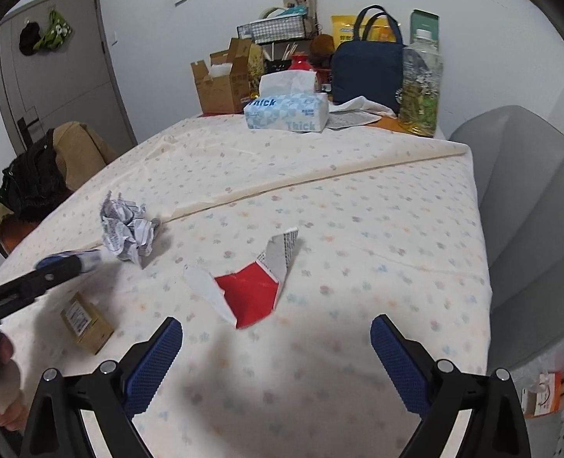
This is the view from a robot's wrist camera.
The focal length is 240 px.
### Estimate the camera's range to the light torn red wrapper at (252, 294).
Around 16.9cm

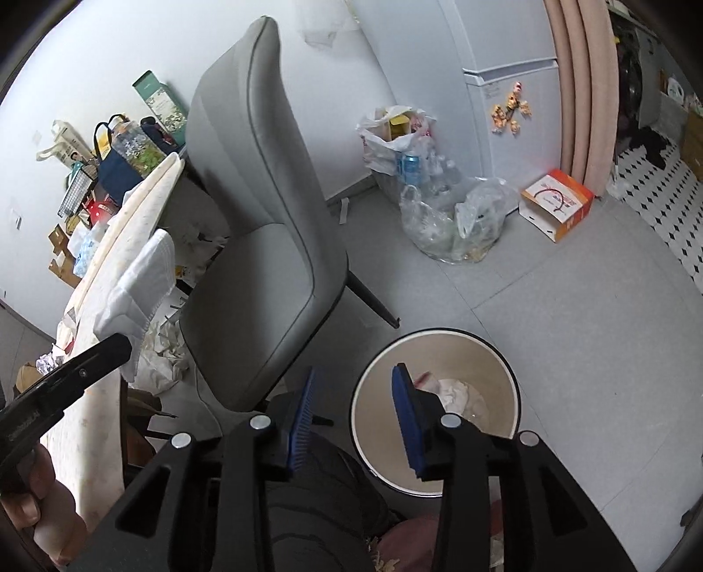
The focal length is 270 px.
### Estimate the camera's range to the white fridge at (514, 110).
Around 52.8cm

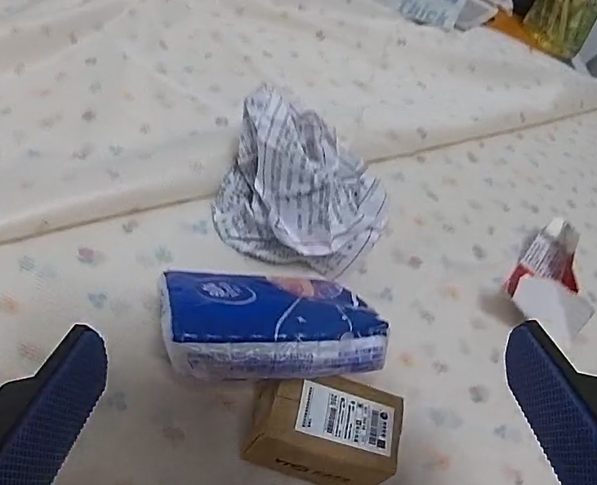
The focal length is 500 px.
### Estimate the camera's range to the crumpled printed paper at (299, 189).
Around 19.1cm

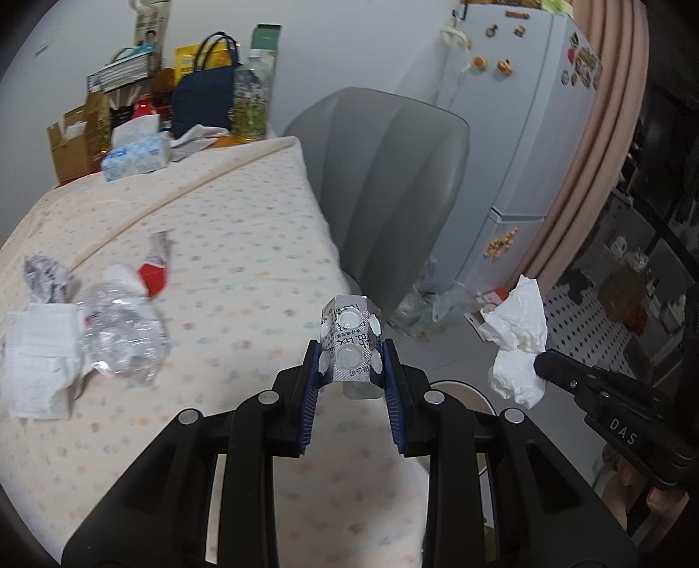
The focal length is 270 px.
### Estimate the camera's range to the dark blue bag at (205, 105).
Around 48.5cm

